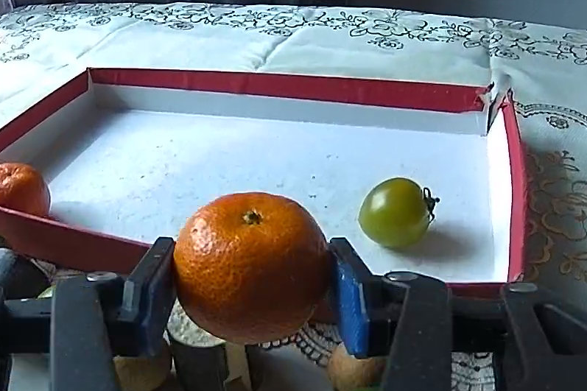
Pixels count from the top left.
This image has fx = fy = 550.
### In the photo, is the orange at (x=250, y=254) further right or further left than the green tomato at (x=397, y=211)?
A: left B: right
A

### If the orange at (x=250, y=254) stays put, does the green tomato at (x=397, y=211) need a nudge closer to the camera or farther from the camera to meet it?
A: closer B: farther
A

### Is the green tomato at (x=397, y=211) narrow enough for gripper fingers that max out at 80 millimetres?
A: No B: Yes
B

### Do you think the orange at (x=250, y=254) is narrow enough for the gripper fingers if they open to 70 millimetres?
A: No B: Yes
B

